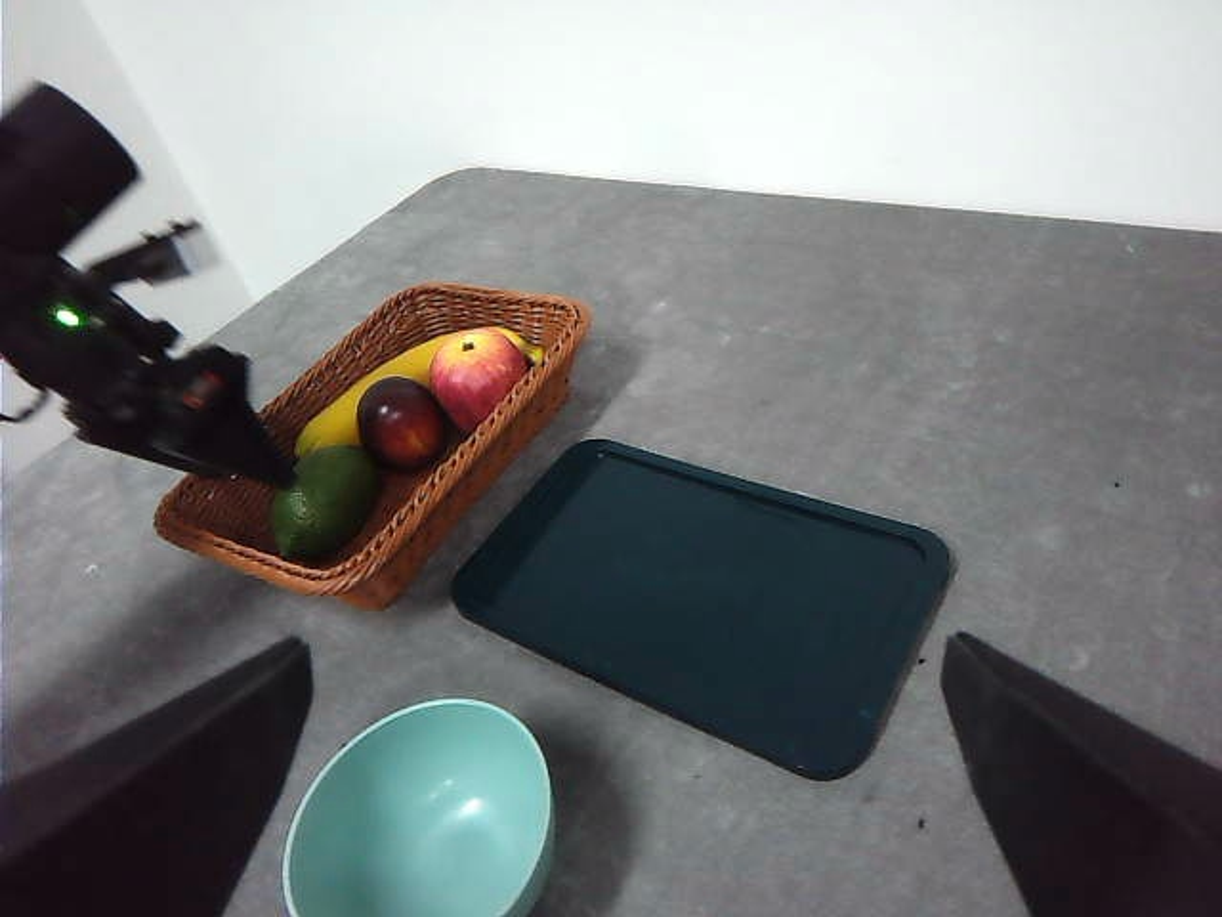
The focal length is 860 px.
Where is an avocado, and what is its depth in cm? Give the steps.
Pixel: (323, 497)
Edge pixels: (293, 484), (362, 525)
Span in pixels = sqrt((362 - 293)^2 + (525 - 484)^2) = 80 px
True span: about 5.1 cm
Depth = focal length * true span / span in pixels = 860 * 5.1 / 80 = 54.8 cm
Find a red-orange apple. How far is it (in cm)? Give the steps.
Pixel: (478, 375)
Edge pixels: (441, 405), (506, 336)
Span in pixels = sqrt((506 - 441)^2 + (405 - 336)^2) = 95 px
True span: about 6.7 cm
Depth = focal length * true span / span in pixels = 860 * 6.7 / 95 = 60.7 cm
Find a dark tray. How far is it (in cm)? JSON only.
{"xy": [707, 602], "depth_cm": 48.9}
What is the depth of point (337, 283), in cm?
88.3
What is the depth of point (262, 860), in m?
0.44
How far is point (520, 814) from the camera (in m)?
0.41
